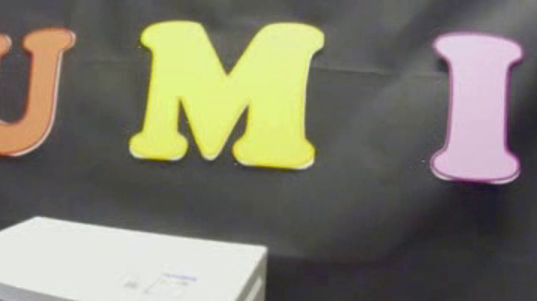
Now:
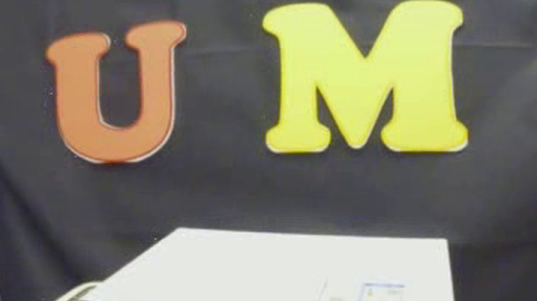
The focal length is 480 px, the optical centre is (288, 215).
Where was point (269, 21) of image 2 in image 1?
[146, 36]
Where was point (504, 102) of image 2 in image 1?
[354, 125]
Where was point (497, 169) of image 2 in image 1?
[341, 189]
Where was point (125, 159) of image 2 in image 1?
[8, 152]
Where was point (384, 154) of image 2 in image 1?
[235, 167]
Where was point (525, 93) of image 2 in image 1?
[375, 118]
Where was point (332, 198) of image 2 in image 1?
[184, 204]
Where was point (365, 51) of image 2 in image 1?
[227, 69]
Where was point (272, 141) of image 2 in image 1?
[134, 147]
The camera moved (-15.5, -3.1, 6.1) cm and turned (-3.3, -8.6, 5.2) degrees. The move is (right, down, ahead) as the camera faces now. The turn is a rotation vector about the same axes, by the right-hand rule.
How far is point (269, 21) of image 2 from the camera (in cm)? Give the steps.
In image 1: (146, 36)
Lens distortion: too large to triangulate
Estimated depth ≈ 83.6 cm
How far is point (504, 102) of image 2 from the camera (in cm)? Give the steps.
In image 1: (354, 125)
Lens distortion: too large to triangulate
Estimated depth ≈ 77.4 cm
